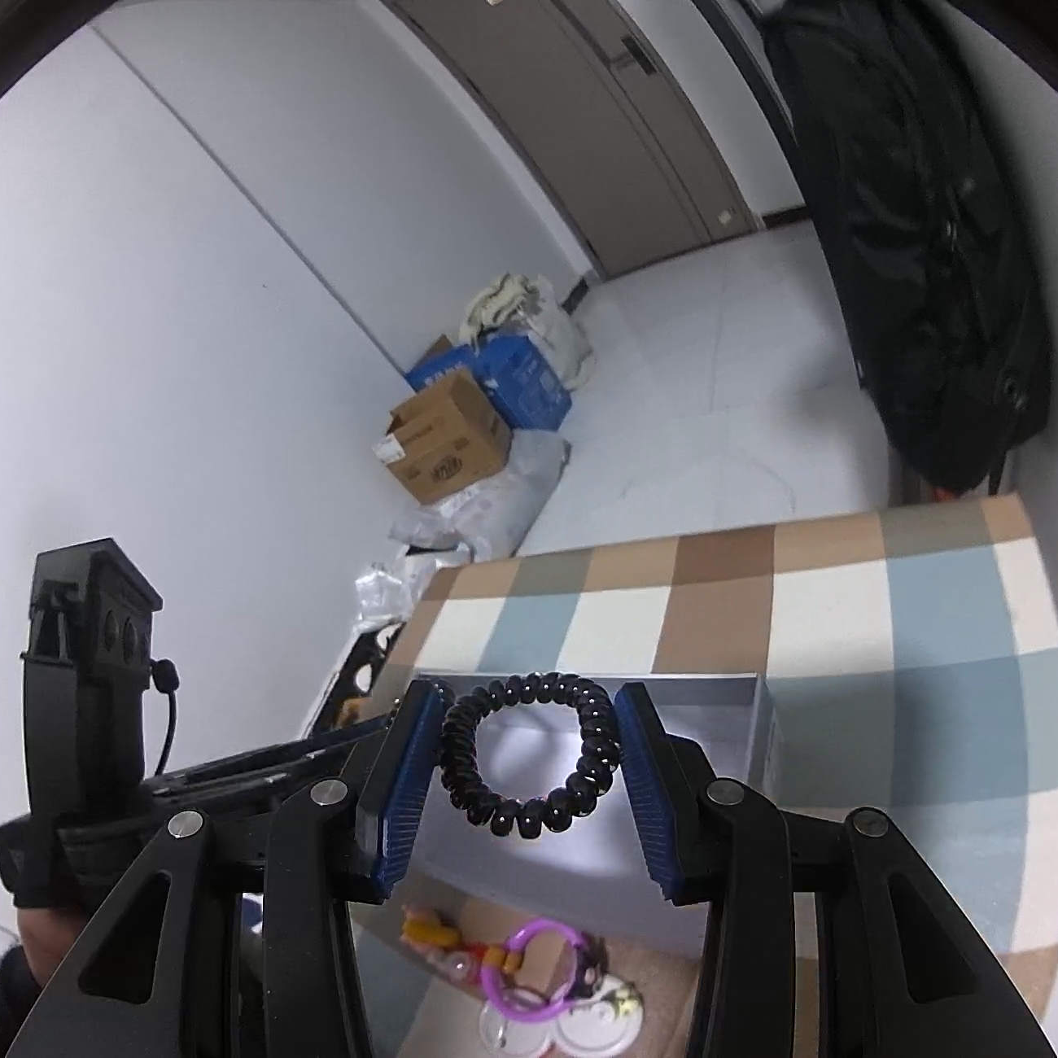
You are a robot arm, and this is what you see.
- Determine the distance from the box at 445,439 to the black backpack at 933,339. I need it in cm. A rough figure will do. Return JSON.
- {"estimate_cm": 102}
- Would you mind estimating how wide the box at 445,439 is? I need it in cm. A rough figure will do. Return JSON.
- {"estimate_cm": 30}
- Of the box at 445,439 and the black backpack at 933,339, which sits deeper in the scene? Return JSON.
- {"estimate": "box"}
